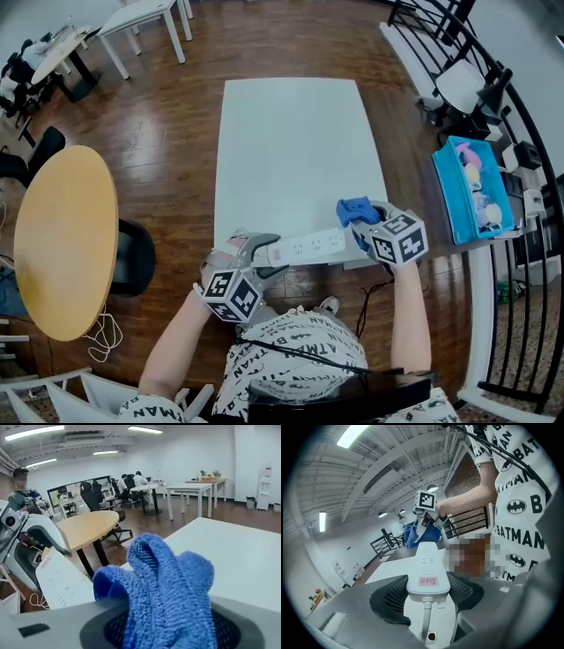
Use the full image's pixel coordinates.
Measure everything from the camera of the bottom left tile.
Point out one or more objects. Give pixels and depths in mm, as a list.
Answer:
- cloth (167, 609): 61 mm

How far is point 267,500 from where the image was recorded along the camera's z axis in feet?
7.118

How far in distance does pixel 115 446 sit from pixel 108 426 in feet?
7.417

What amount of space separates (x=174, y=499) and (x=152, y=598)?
4730mm

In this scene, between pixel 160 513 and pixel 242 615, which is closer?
pixel 242 615

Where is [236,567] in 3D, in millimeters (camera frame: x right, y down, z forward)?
(328, 116, 360)

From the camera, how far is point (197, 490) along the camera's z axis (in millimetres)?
2073

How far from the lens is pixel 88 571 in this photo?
1.736 m

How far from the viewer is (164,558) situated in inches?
2.85

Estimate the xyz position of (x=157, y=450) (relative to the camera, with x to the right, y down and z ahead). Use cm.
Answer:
(52.0, -349.1, 443.1)

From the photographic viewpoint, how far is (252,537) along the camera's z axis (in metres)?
0.470

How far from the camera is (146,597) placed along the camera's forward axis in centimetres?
6.7

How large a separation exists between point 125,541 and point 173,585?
2.392 m

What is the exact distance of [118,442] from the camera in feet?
15.330

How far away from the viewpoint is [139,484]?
13.338 ft

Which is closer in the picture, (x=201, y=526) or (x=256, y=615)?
(x=256, y=615)

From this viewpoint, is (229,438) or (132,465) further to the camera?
(132,465)

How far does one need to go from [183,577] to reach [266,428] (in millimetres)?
4338
